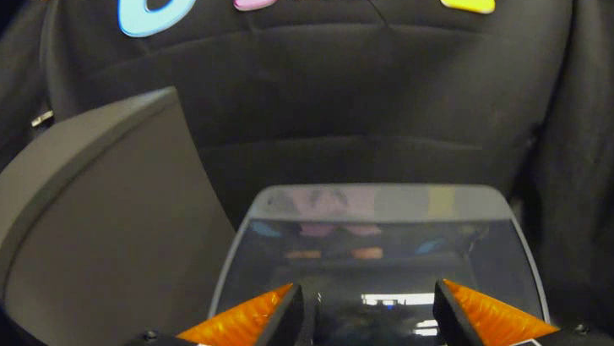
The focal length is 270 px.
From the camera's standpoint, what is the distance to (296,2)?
1.796 feet

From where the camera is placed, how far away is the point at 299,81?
0.681 meters

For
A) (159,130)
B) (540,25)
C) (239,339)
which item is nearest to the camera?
(239,339)

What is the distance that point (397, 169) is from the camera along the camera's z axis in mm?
791

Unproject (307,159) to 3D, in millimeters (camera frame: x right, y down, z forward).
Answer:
(2, -46, 821)

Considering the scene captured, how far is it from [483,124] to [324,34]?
52.7cm

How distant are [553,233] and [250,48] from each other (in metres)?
1.046

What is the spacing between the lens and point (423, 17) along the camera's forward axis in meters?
0.512

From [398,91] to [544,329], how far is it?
688 mm

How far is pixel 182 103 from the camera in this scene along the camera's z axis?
768 millimetres

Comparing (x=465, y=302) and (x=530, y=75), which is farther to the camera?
(x=530, y=75)

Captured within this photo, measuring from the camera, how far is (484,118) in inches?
25.01

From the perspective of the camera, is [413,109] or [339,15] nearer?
[339,15]

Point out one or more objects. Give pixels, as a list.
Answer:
- grey box (99, 229)

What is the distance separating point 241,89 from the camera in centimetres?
71.7

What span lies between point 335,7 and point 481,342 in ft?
2.348

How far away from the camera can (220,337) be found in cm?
8.9

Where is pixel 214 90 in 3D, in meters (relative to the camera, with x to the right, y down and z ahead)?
(-0.283, -0.267, 0.732)
